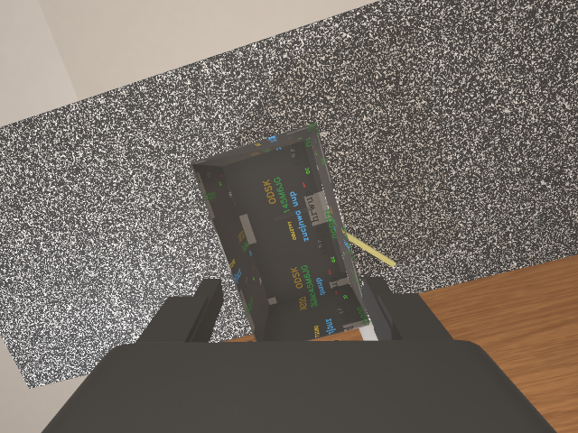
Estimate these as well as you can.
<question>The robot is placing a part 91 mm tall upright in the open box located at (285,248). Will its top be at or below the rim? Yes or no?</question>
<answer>Yes.</answer>
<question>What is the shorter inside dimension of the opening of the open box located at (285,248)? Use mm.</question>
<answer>164</answer>
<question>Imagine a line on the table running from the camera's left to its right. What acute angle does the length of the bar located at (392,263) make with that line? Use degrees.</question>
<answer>32</answer>
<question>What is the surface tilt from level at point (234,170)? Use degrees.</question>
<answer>0</answer>
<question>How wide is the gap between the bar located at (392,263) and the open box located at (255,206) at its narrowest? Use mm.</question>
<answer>7</answer>
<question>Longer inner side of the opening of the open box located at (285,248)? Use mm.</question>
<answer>283</answer>
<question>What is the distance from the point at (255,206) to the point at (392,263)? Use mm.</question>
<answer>276</answer>
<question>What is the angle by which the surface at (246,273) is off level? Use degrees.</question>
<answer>90</answer>
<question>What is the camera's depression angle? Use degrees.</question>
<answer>80</answer>
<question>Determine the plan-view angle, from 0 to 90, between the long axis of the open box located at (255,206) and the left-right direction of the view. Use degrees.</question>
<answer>73</answer>
